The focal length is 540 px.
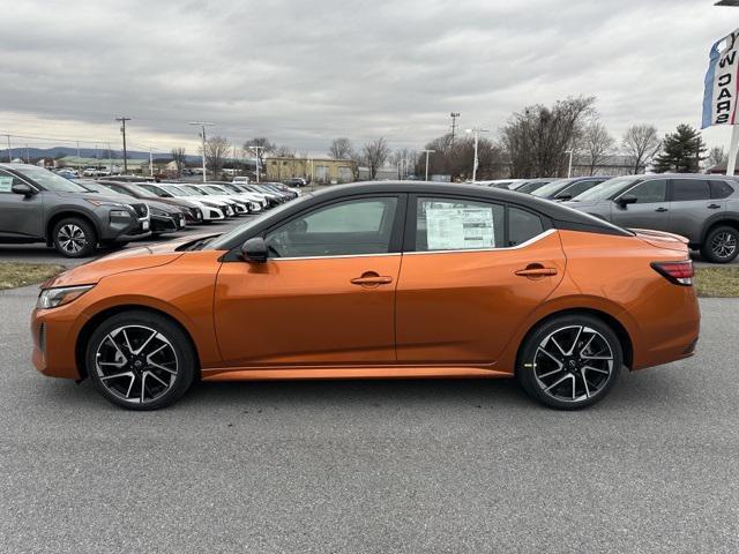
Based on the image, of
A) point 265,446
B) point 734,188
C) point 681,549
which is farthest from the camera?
point 734,188

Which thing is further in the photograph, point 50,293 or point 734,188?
point 734,188

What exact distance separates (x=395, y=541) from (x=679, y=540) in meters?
1.27

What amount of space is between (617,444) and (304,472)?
6.25 ft

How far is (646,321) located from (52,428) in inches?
155

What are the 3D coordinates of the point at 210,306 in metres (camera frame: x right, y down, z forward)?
(-1.03, 0.19, 3.48)

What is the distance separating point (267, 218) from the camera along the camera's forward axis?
12.0 ft

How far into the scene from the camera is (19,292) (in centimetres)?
734

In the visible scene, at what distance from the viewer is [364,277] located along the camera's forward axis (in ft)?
11.4

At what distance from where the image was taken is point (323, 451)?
317 cm

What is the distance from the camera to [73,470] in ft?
9.66

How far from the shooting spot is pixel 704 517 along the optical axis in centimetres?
256

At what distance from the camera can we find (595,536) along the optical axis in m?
2.44

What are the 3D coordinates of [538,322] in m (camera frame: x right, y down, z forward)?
(1.15, 0.31, 3.63)

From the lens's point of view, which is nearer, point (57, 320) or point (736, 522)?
point (736, 522)

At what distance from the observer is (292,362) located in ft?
11.8

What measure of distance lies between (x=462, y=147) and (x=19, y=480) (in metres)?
79.3

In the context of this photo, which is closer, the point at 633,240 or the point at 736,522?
the point at 736,522

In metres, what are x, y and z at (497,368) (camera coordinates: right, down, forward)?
(0.88, 0.63, 3.70)

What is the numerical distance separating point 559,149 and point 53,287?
54049mm

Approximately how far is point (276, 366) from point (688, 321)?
285cm

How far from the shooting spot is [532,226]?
370 centimetres

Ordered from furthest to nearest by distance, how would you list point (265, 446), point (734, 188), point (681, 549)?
point (734, 188) > point (265, 446) > point (681, 549)
